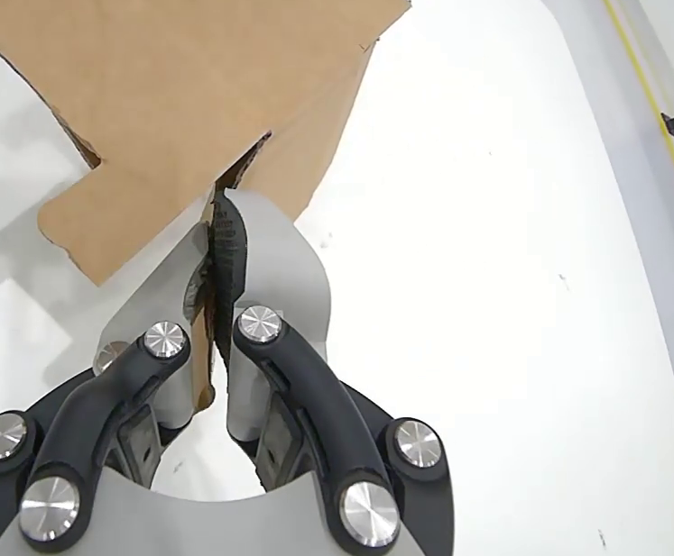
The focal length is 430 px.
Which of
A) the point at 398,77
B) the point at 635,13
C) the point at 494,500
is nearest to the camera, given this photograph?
the point at 494,500

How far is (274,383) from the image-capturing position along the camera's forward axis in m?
0.08

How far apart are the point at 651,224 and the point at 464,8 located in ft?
6.88

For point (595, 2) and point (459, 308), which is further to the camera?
point (595, 2)

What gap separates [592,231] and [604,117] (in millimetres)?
2158

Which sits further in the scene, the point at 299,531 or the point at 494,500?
the point at 494,500

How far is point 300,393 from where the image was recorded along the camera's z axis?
77 millimetres

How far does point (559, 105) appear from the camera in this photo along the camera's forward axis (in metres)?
0.49

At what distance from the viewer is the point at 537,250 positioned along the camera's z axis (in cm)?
38.4

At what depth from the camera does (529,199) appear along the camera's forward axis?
0.40 metres

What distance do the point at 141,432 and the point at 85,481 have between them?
1.8 centimetres

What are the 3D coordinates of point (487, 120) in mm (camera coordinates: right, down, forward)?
(125, -133, 402)

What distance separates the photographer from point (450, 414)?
0.937 ft

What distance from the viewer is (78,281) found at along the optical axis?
17.7cm

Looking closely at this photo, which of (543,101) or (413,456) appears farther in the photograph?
(543,101)

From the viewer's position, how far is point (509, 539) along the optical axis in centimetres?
28.8

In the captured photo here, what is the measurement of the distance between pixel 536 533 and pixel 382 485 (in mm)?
282

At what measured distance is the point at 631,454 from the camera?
38.1cm

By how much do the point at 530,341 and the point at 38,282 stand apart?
319 mm

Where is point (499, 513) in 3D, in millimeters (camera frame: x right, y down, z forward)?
(87, 135, 289)

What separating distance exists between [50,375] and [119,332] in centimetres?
11.2

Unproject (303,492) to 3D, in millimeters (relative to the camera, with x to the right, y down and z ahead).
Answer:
(-6, 32, 68)

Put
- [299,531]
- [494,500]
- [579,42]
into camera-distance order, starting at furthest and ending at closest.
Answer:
[579,42] → [494,500] → [299,531]
